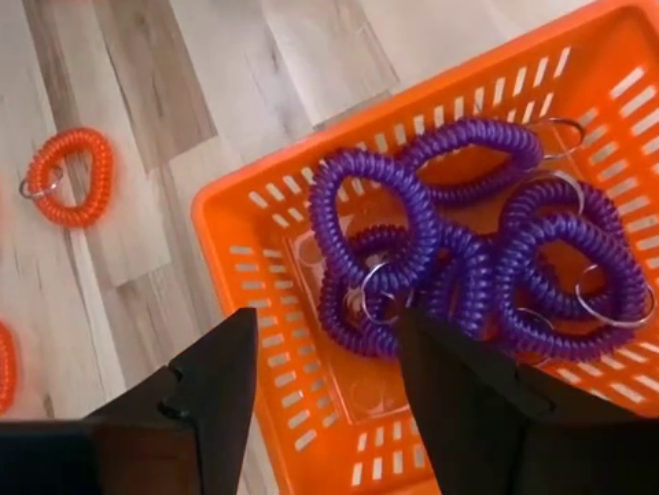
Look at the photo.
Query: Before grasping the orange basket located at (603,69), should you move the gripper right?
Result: yes
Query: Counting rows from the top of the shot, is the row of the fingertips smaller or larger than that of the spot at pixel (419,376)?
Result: smaller
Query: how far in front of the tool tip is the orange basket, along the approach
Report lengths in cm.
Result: 6.1
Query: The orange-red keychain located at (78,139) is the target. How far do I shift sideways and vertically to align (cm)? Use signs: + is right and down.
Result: [-12.5, -2.7]
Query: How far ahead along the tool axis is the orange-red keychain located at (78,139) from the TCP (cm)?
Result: 14.6
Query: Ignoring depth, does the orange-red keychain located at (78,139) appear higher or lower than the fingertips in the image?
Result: higher
